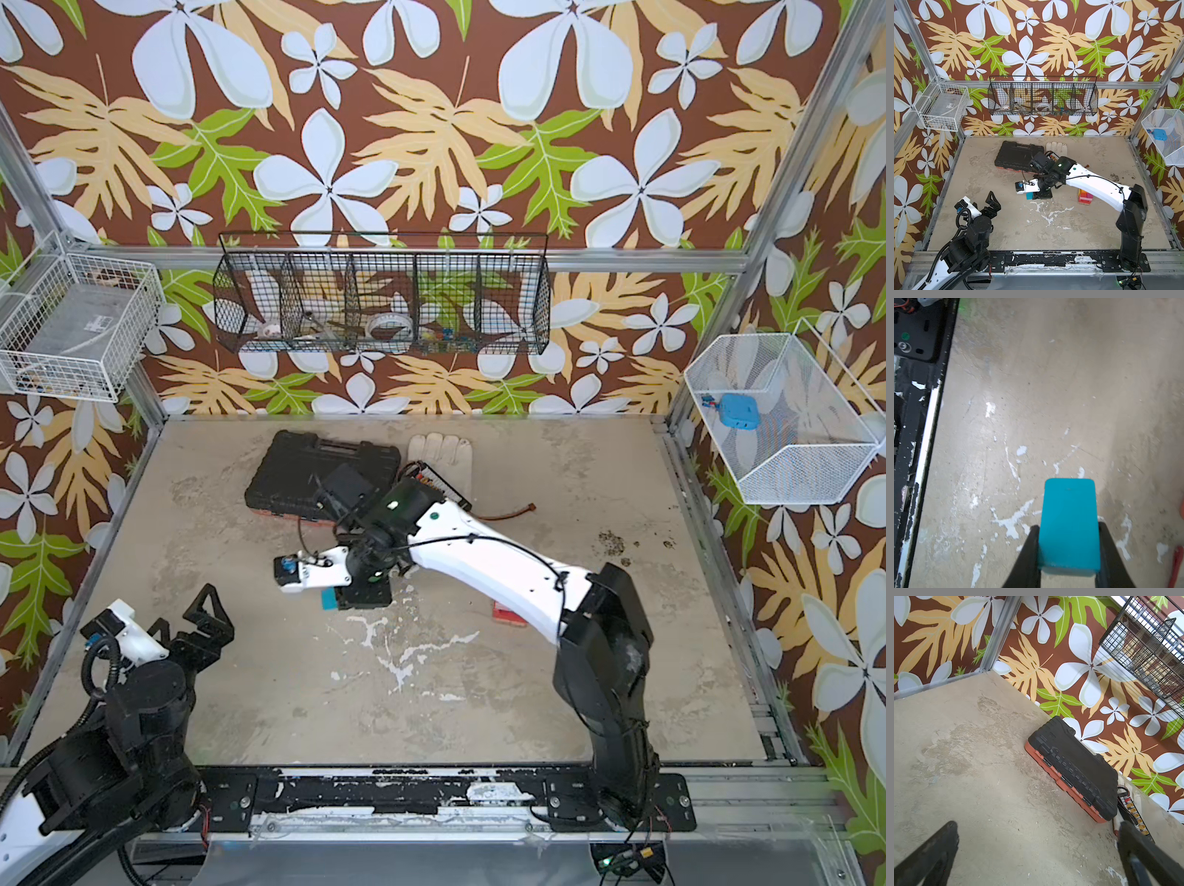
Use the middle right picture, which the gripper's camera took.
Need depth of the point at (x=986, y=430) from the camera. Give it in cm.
26.0 centimetres

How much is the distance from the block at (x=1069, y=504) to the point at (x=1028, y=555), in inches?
1.1 inches

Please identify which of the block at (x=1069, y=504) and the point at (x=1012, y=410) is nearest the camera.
the block at (x=1069, y=504)

